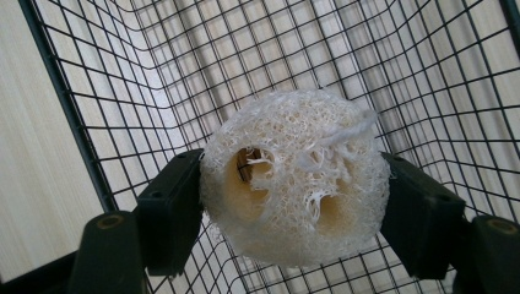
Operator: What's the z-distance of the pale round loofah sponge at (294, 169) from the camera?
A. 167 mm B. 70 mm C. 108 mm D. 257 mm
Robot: B. 70 mm
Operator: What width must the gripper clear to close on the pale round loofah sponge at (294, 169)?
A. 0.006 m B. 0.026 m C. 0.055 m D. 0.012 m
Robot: C. 0.055 m
